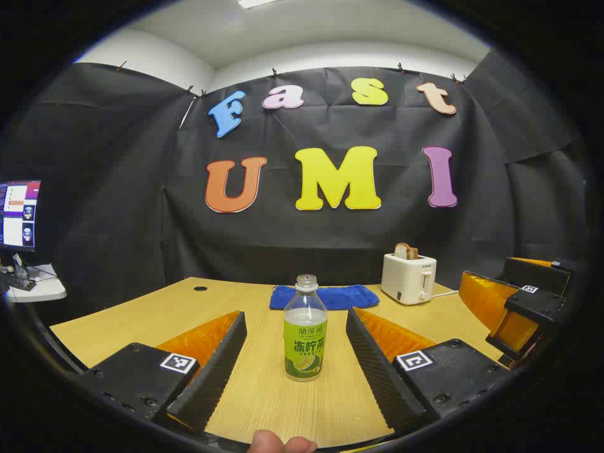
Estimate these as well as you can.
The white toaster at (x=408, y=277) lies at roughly 50.8 centimetres from the camera.
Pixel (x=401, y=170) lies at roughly 73.6 centimetres from the camera.
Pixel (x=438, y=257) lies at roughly 71.0 centimetres from the camera.
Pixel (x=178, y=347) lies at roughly 7.8 centimetres from the camera.
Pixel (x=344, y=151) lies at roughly 77.0 centimetres from the camera.
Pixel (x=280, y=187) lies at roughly 79.9 centimetres from the camera.
